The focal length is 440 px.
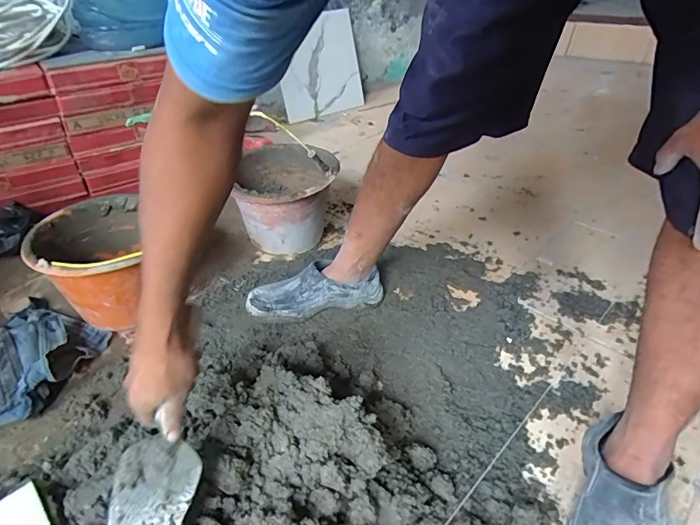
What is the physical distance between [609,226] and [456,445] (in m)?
0.830

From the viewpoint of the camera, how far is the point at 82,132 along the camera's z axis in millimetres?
1142

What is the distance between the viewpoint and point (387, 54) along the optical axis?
2.186 meters

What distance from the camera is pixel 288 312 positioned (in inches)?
33.30

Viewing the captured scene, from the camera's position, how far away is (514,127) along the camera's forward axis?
2.531ft

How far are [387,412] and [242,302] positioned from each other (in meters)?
0.405

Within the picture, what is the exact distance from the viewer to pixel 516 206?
129.5 centimetres

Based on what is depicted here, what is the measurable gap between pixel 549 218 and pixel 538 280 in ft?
1.043

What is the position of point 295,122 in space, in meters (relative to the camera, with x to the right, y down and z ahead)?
(-0.232, -0.588, 1.817)

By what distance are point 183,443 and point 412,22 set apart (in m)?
2.245

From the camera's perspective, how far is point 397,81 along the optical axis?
224.2cm

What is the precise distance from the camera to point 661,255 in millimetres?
566

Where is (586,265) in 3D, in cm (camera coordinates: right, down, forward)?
(53.0, 0.7, 105.0)

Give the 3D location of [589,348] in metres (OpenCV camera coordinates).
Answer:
(0.434, 0.158, 0.849)

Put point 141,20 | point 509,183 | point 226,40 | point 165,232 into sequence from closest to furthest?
point 226,40, point 165,232, point 141,20, point 509,183

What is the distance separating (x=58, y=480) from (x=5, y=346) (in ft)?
1.024

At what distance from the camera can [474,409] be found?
71.7 cm

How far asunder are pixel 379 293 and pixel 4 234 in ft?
3.108

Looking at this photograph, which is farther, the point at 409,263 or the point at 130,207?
the point at 409,263

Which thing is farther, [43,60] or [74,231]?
[43,60]

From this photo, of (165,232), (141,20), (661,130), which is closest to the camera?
(165,232)

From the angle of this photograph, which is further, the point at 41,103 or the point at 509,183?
the point at 509,183

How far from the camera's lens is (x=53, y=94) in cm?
107.7
